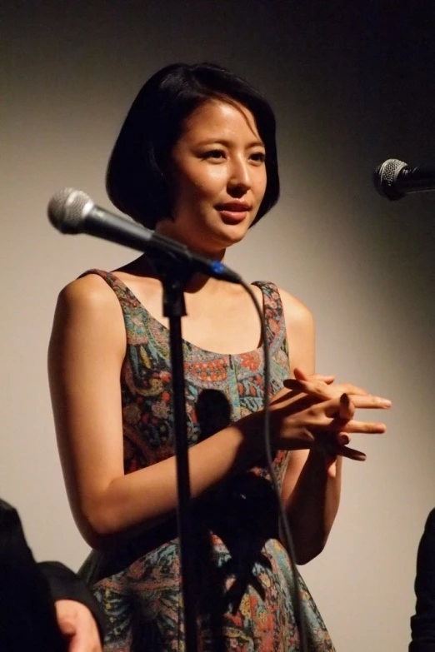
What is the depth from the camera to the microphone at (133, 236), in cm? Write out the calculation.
Edge pixels: (48, 220), (239, 275)
True size parallel to the image plane ≈ 23.1 cm
Size in pixels = sqrt((239 - 48)^2 + (275 - 220)^2) = 199 px
Focal length ≈ 3510 px
Depth = focal length * true size / size in pixels = 3510 * 23.1 / 199 = 407.4 cm
